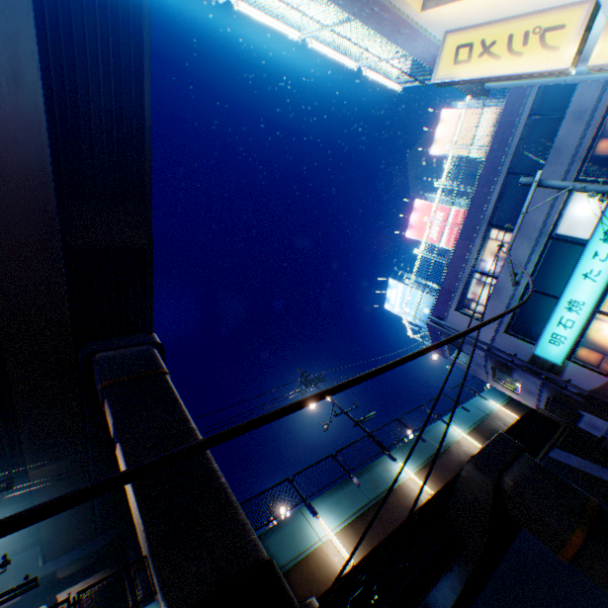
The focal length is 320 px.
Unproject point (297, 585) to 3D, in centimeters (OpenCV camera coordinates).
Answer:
(-21, 890, 1001)

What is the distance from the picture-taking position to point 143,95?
51.4ft

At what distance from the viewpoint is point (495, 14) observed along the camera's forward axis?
5.66 m

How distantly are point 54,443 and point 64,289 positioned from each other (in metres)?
9.39

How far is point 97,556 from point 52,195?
78.8ft

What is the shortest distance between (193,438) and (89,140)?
578 inches

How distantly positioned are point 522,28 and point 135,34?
1668cm

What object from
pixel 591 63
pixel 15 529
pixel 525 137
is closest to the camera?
pixel 15 529

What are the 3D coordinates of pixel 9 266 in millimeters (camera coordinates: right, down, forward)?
(-12822, -1636, 13810)

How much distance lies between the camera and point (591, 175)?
14794mm

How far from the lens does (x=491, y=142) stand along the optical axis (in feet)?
56.9

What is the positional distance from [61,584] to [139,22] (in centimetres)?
3328

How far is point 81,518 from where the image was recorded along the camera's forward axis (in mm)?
21057

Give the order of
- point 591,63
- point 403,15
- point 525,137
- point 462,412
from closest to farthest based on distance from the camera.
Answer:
1. point 591,63
2. point 403,15
3. point 525,137
4. point 462,412

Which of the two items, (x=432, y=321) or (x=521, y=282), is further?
(x=432, y=321)

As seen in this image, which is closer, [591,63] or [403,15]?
[591,63]

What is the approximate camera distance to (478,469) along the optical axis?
14.8m

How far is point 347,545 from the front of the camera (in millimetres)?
11377

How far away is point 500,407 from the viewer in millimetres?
20854

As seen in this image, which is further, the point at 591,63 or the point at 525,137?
the point at 525,137

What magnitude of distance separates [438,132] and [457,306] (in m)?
11.9

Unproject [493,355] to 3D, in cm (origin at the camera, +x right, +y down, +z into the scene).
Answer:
(1085, 294, 1804)

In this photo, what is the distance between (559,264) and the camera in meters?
16.1
